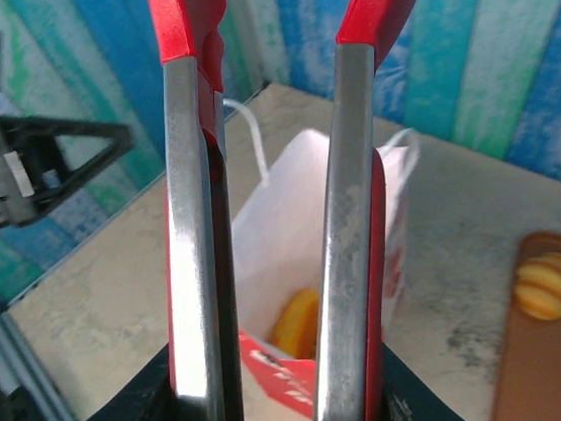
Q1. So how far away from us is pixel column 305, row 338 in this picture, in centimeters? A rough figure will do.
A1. 48 cm

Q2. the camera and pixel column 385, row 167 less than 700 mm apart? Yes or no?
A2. Yes

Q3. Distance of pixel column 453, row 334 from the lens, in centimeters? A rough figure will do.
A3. 51 cm

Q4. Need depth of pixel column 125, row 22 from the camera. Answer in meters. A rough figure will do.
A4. 0.66 m

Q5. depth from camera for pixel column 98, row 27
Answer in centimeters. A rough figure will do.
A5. 63 cm

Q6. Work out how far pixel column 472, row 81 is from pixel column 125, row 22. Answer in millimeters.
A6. 576 mm

